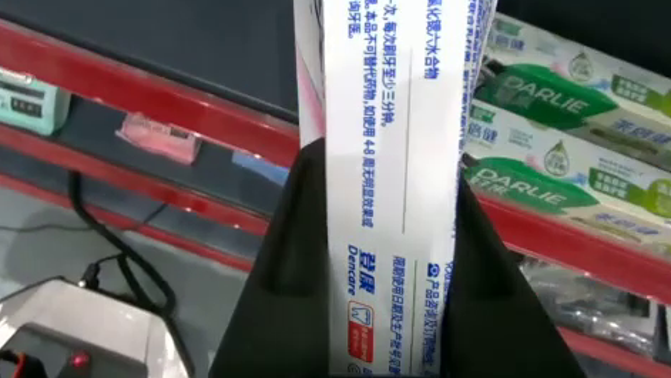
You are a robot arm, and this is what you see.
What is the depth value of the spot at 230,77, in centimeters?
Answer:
It's about 33.1 cm away.
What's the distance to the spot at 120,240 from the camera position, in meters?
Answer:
Maybe 1.107 m.
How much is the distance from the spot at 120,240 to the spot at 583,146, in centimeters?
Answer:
Straight line: 106.1 cm.
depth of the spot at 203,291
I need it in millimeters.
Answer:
The camera is 1169 mm from the spot at 203,291.
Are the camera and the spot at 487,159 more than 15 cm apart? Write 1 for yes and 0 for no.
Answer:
1
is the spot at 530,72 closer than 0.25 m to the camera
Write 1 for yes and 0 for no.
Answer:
0
